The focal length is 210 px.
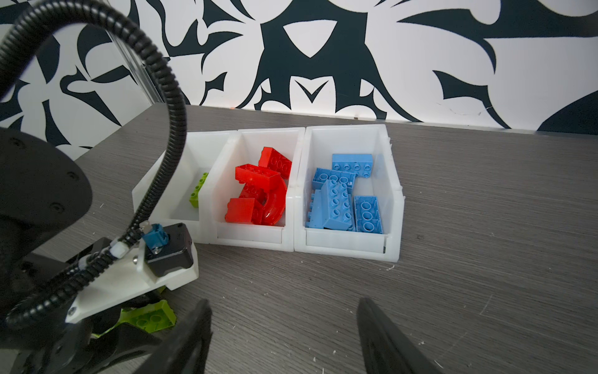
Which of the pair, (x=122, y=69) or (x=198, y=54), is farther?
(x=122, y=69)

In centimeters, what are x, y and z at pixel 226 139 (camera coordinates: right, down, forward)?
(-10.8, -8.2, 37.5)

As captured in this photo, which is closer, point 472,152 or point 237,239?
point 237,239

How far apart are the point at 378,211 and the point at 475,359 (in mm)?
158

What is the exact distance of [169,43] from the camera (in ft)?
1.990

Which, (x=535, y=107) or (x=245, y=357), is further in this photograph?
(x=535, y=107)

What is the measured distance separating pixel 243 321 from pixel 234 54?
57.0 cm

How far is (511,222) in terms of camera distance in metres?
0.273

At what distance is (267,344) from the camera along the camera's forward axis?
0.749ft

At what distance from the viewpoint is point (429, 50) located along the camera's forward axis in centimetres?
38.6

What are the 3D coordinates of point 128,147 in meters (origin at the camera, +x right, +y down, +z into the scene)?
(-0.418, -0.101, 0.555)

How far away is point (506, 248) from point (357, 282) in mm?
186

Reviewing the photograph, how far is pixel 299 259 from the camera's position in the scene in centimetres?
28.3

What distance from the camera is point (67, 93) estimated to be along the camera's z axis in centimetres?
57.4

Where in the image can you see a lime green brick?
(196, 189)

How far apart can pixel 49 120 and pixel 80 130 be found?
0.214 ft

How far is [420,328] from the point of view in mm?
217

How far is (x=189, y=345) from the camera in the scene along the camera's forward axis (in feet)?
0.217
